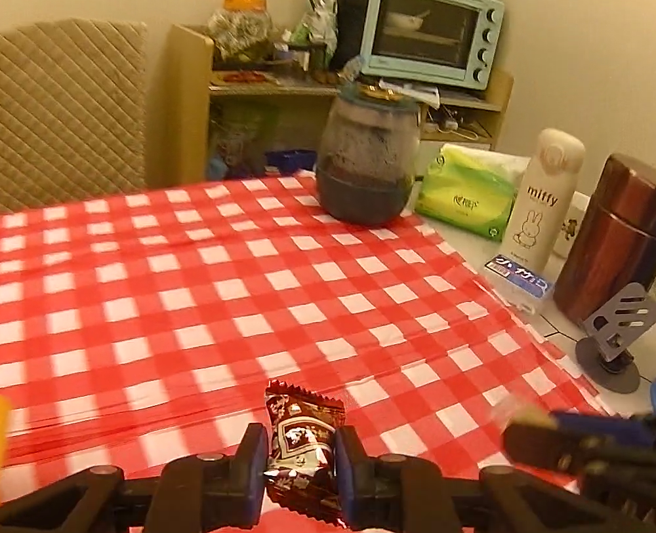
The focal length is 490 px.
measured depth of the spot at [430, 513]: 7 centimetres
distance from camera to the spot at [359, 348]: 43 centimetres
Euclidean distance the spot at [231, 313] to the spot at [285, 157]: 108 centimetres
depth of the spot at [285, 157]: 146 centimetres
closer to camera (the spot at [415, 167] vs the spot at [33, 167]): The spot at [415, 167]
depth order the spot at [69, 366] vs the spot at [231, 313] - farther: The spot at [231, 313]
